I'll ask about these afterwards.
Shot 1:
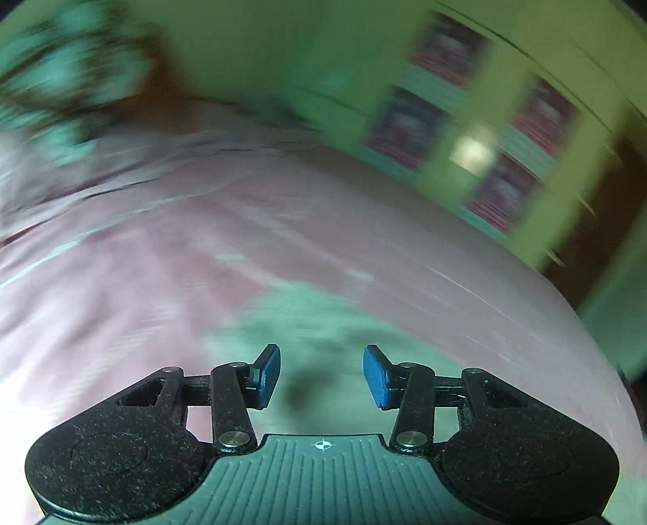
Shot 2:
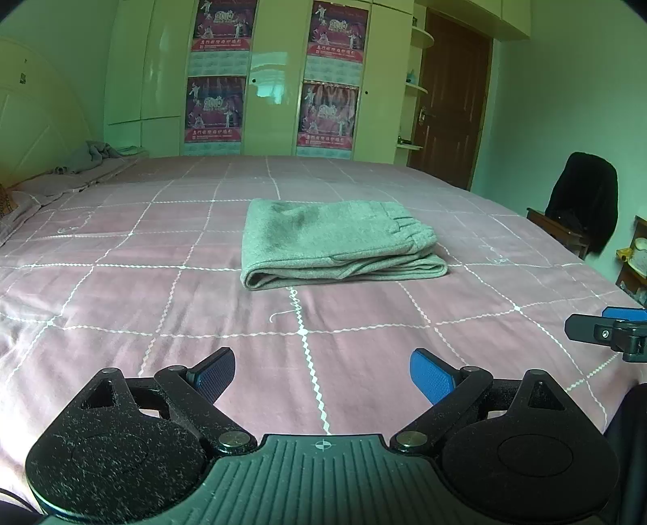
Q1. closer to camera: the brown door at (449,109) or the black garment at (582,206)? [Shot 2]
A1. the black garment

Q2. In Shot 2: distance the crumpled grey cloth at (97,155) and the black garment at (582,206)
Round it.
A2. 2.77 m

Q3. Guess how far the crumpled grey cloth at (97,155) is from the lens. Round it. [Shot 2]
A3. 0.95 m

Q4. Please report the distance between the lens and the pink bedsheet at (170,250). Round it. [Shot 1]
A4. 0.30 m

